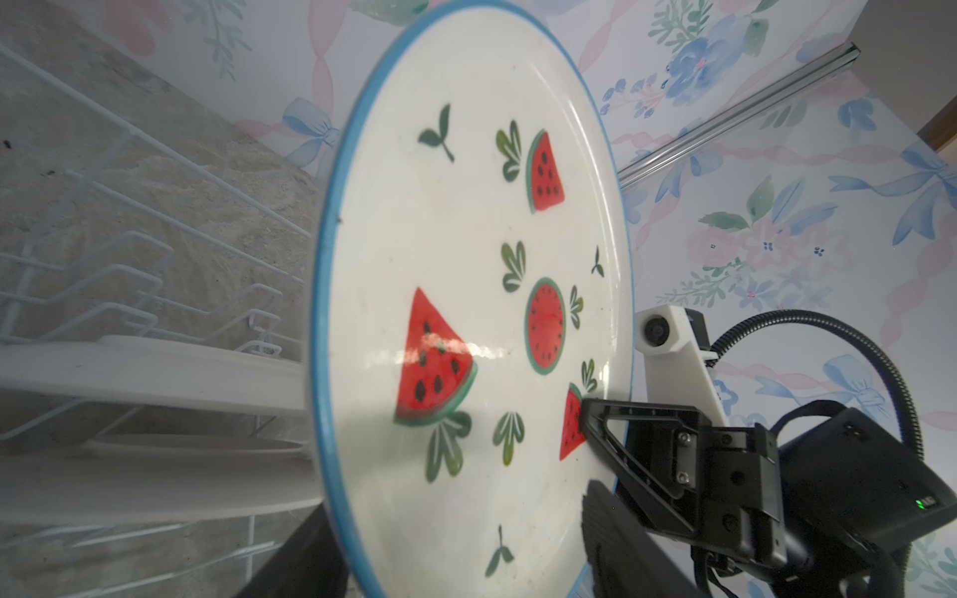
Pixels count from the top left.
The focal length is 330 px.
Q1. Compared to the dish rack located at (141, 306), does the plate located at (473, 310) lie to the left or the right in this wrist-camera image?
A1. right

Q2. To end up at the dish rack located at (141, 306), does the plate located at (473, 310) have to move farther from the camera or closer to it?
A2. farther

Q3. To narrow the gap to the plate located at (473, 310), which vertical direction should the gripper move in the picture?
A3. up

